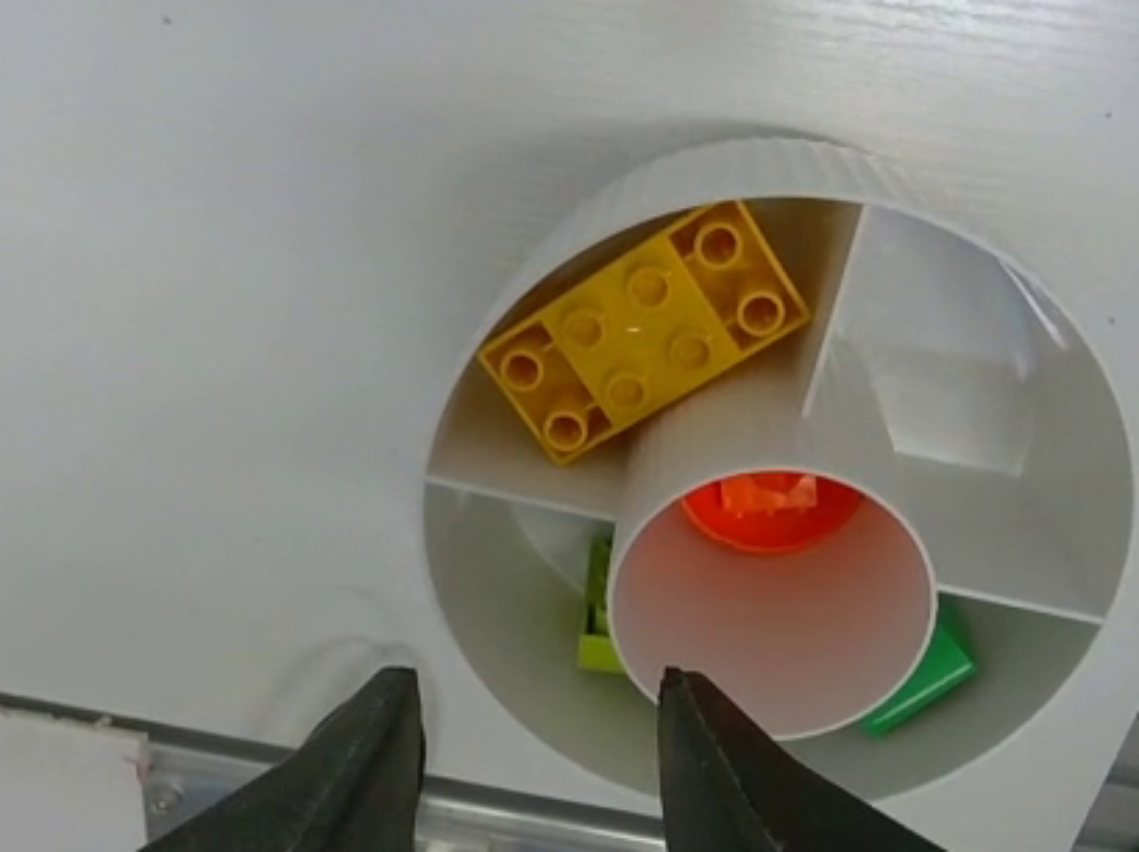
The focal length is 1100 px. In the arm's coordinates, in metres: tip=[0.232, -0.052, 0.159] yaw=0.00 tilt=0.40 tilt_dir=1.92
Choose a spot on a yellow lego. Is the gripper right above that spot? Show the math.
Yellow lego: at (644, 329)
Spot straight below the gripper: (606, 419)
Offset right in the image ≈ 0.008 m
Offset up in the image ≈ 0.020 m
Image right, in the arm's axes = (cos(yaw), sin(yaw)) = (cos(0.00), sin(0.00)) = (1.000, 0.000)
Image up, in the arm's axes = (-sin(yaw), cos(yaw)) = (0.000, 1.000)
Move = offset right × image right + offset up × image up = 0.008 × (1.000, 0.000) + 0.020 × (0.000, 1.000) = (0.008, 0.020) m
Goal = tip + move = (0.232, -0.052) + (0.008, 0.020) = (0.240, -0.032) m
Distance to move = √(0.008² + 0.020²) = 0.022 m
Lined up (within 0.02 m)? 0.022 ≥ 0.02, so no
